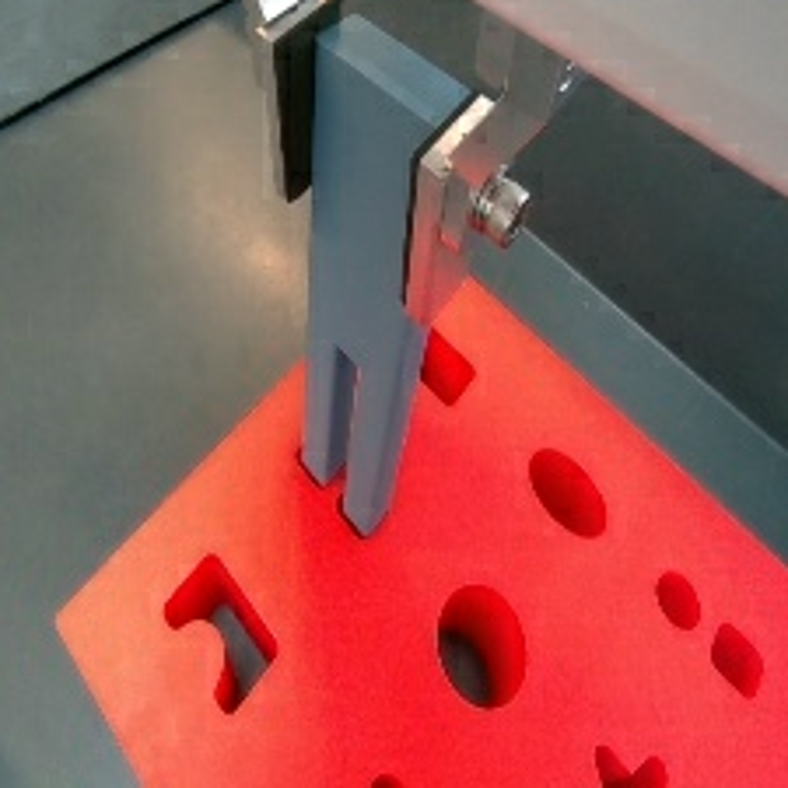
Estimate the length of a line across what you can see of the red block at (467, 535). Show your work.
Actual span ~ 26.7 cm
Opposite edges: (131, 535), (751, 535)
Span in the image = 751 - 131 = 620 px
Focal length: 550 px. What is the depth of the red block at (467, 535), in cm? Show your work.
Depth = focal length * actual span / span in the image = 550 * 26.7 / 620 = 23.7 cm
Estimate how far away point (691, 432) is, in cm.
32.2
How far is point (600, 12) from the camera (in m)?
0.066
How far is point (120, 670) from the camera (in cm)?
19.7
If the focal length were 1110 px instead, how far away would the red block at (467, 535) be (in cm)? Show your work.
Depth = focal length * actual span / span in the image = 1110 * 26.7 / 620 = 47.8 cm
